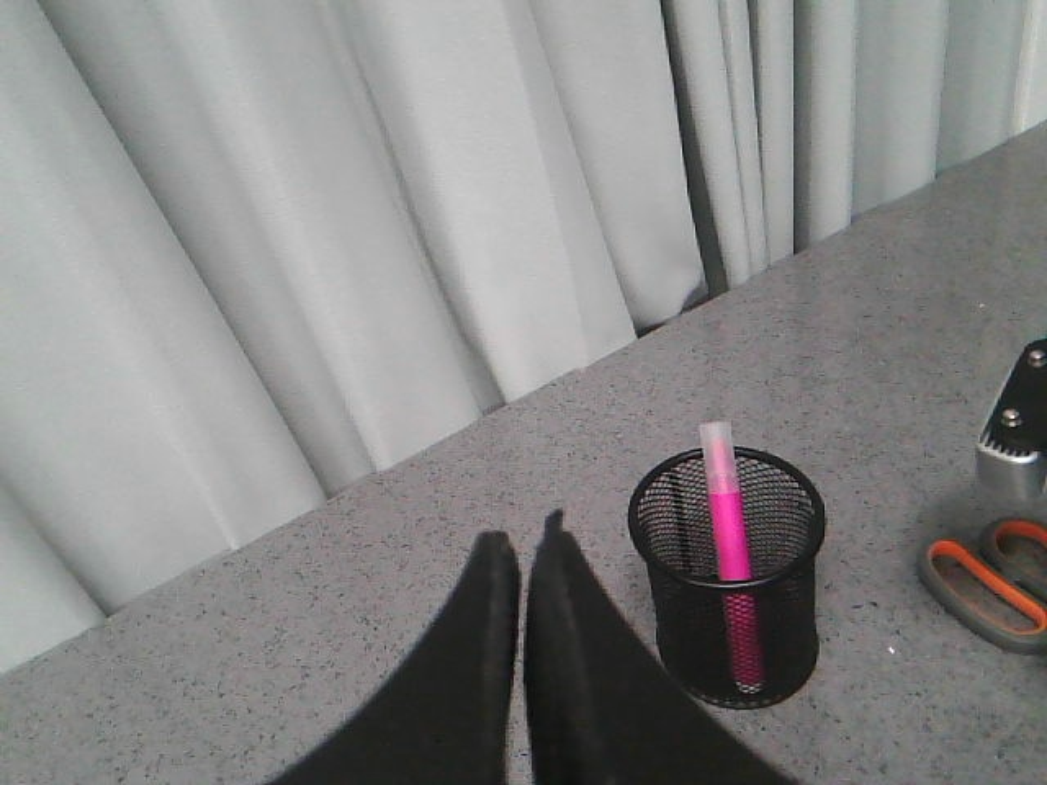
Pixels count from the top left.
**Question:** Need depth of the orange-lined scissor handle from the camera.
**Answer:** Estimated at 42.9cm.

**Question:** How long is the bin from one end to the other?
**Answer:** close to 13.7cm

**Question:** 3cm wide hole, the bin pass or not
Return a boolean.
**Answer:** false

**Question:** Tell me the distance between the bin at (786,630) and the orange-lined scissor handle at (957,576).
**Answer:** About 12.3cm apart.

**Question:** How far does the bin lie from the point of view of this shot?
**Answer:** 37.2cm, roughly.

